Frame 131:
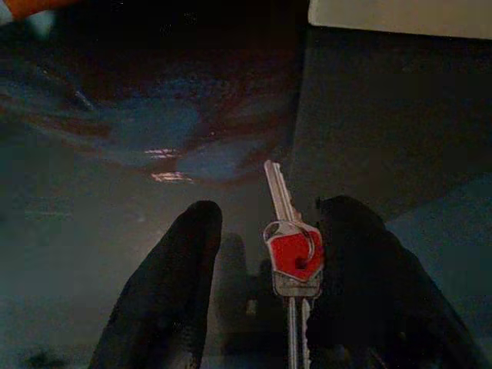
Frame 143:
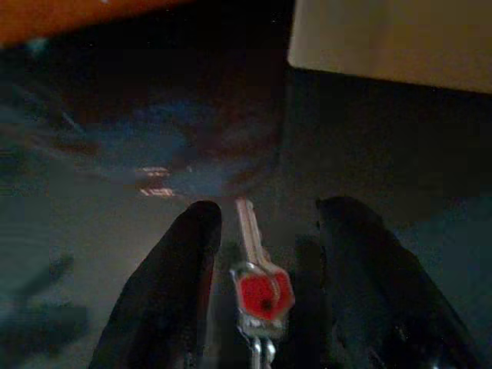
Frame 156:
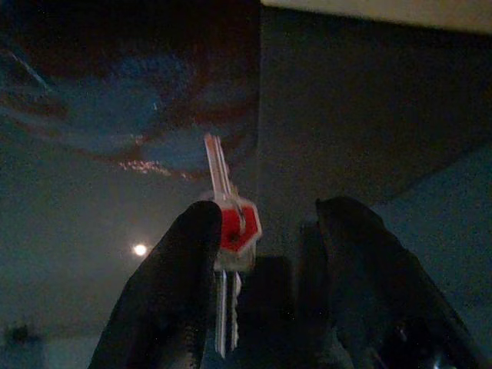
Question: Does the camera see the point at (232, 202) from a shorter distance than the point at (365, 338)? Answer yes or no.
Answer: no

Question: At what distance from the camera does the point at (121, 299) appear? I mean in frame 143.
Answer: Roughly 63 mm.

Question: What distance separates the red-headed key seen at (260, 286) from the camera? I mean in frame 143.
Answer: It's roughly 115 mm from the lens.

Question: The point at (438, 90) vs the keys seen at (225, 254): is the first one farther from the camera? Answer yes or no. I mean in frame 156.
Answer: yes

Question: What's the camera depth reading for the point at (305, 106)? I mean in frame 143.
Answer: The camera is 171 mm from the point at (305, 106).

